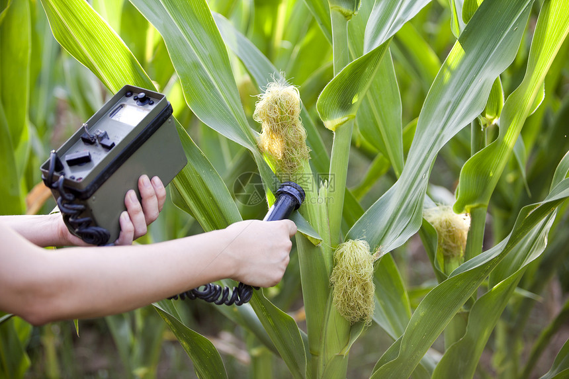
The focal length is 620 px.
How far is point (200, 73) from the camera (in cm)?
83.6
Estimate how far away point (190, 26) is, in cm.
84.5
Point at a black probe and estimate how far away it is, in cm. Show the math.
Pixel: (243, 290)
Opposite edges: (210, 302), (299, 186)
Apparent size = √((299 − 210)² + (302 − 186)²) = 146 px
True size ≈ 18.7 cm
Depth = focal length × true size / apparent size = 620 × 18.7 / 146 = 79.4 cm
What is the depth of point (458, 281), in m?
0.809
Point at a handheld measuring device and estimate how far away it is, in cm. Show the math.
Pixel: (112, 162)
Opposite edges: (65, 221), (164, 96)
Apparent size = √((164 − 65)² + (221 − 96)²) = 159 px
True size ≈ 18.3 cm
Depth = focal length × true size / apparent size = 620 × 18.3 / 159 = 71.4 cm
